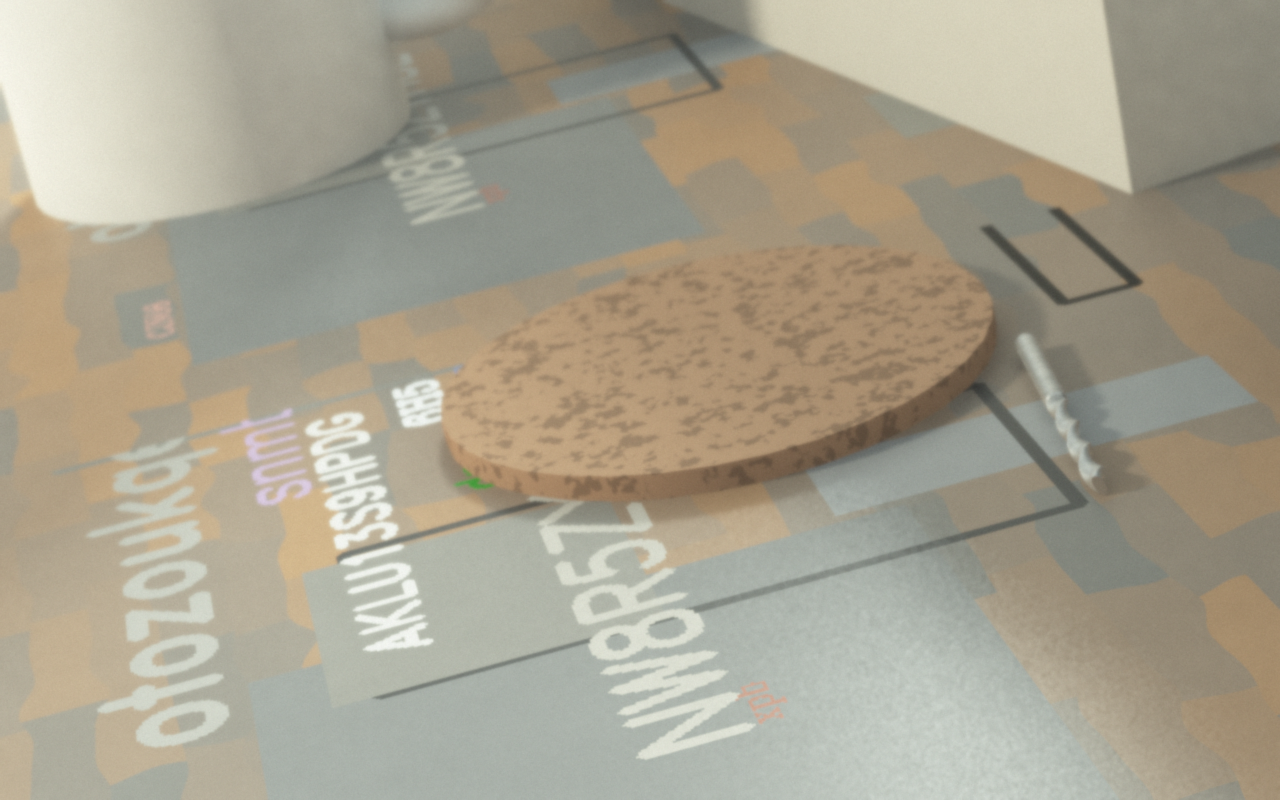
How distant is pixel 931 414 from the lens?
45.2 cm

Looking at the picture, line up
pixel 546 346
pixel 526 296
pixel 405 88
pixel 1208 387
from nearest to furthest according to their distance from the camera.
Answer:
pixel 1208 387 → pixel 546 346 → pixel 526 296 → pixel 405 88

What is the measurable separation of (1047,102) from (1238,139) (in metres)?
0.03

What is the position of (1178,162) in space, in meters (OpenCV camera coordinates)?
(0.090, -0.040, 0.521)

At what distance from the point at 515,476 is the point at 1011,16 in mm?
140

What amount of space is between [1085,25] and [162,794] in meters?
0.21

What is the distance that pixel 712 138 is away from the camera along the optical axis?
59.4 centimetres

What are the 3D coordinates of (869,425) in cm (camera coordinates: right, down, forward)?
(3.3, 0.4, 44.5)

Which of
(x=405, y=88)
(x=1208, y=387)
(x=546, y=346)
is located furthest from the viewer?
(x=405, y=88)

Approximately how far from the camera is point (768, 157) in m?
0.58

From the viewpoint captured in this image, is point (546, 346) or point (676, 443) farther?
point (546, 346)

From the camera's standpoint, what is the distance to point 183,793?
0.39 meters

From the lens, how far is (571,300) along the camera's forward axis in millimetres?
515

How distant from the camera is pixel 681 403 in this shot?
46.4cm

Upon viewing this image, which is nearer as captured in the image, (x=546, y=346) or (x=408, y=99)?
(x=546, y=346)

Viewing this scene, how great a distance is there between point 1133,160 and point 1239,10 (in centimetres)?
3.0

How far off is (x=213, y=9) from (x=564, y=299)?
11.8cm

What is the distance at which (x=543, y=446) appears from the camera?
0.46m

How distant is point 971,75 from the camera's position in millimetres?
561

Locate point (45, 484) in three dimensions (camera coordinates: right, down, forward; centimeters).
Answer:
(-9.5, 1.4, 49.9)

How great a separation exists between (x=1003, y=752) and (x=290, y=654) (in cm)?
10.9

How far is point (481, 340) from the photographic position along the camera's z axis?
518 mm
